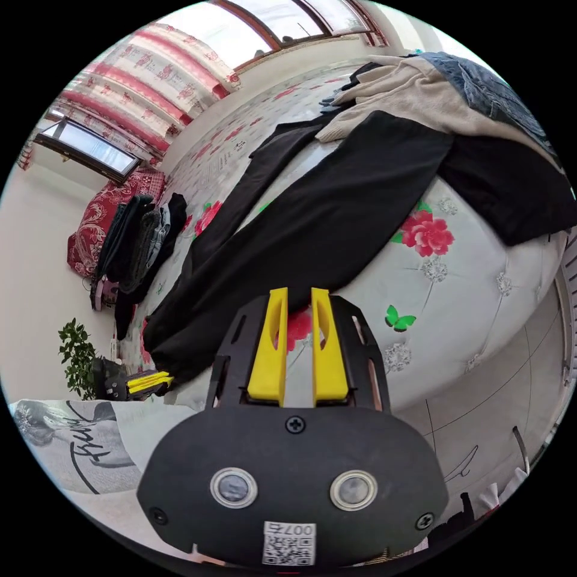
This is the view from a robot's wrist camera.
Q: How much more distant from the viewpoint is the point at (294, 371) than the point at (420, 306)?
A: 7.2 centimetres
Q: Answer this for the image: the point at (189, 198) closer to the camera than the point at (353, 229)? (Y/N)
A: N
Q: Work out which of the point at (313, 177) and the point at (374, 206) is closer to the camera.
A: the point at (374, 206)
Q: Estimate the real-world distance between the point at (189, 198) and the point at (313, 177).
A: 89.6 centimetres
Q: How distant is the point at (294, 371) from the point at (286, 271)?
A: 19.1 centimetres
